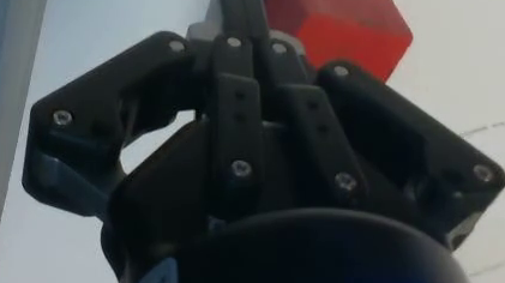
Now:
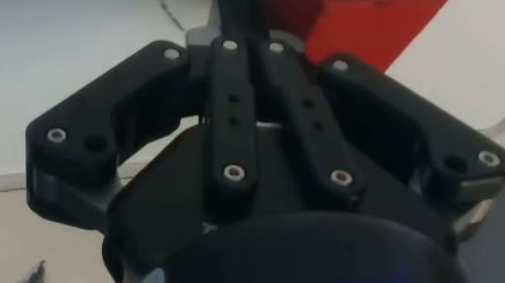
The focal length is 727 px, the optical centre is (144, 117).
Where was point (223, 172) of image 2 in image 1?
moved
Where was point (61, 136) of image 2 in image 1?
moved
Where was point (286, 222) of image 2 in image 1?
on the gripper
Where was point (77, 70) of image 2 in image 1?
hidden
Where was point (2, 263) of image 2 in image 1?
out of view
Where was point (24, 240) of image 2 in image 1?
out of view
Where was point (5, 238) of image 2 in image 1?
out of view
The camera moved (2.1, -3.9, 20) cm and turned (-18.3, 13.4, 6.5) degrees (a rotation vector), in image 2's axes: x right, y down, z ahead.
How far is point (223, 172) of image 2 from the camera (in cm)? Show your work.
Same point in image 1: it moved, so can't triangulate
Estimated depth ≈ 13.6 cm
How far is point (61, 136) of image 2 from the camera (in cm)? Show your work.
Same point in image 1: it moved, so can't triangulate
Estimated depth ≈ 15.9 cm
